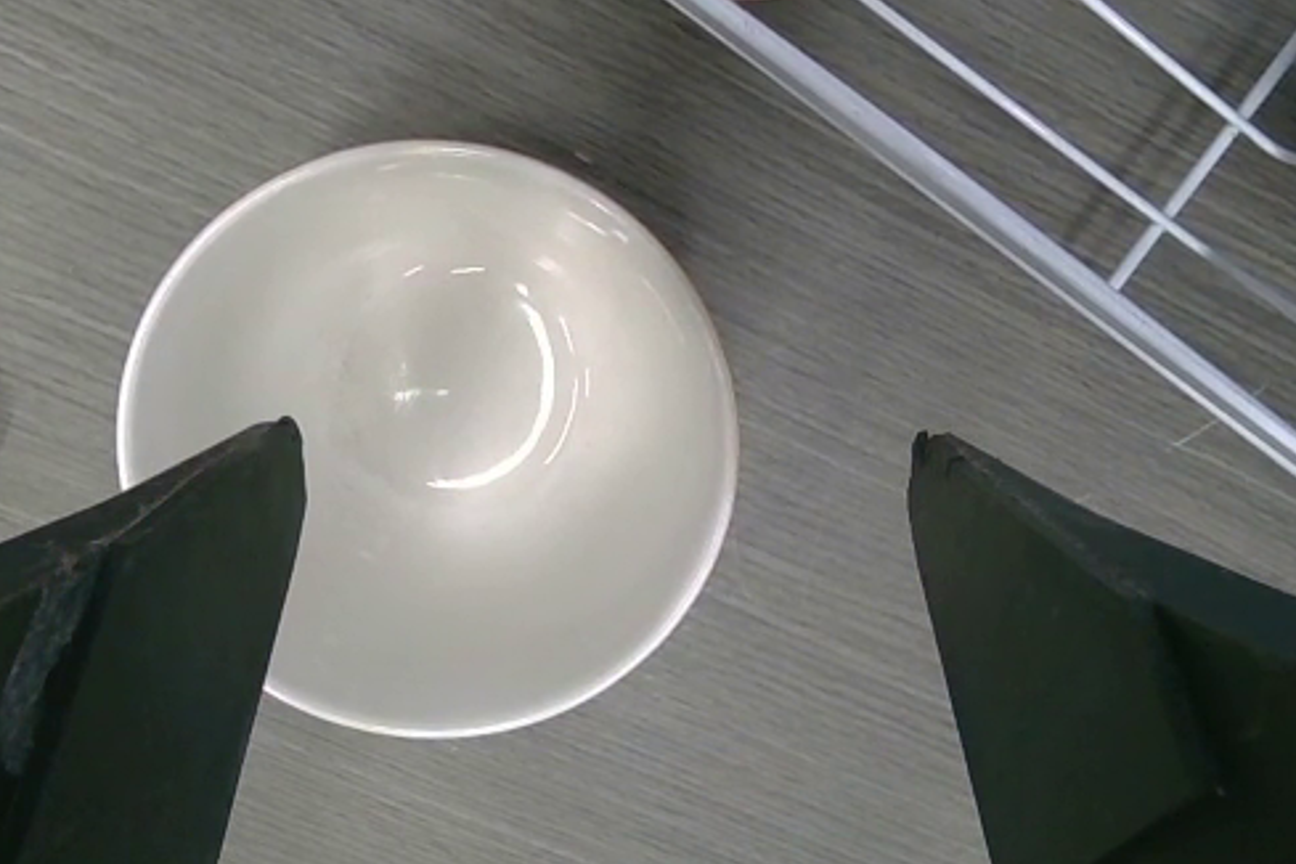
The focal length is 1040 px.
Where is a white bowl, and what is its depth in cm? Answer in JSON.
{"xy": [433, 382], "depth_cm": 24.9}
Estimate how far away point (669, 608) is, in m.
0.20
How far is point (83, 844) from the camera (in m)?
0.09
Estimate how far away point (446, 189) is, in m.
0.21
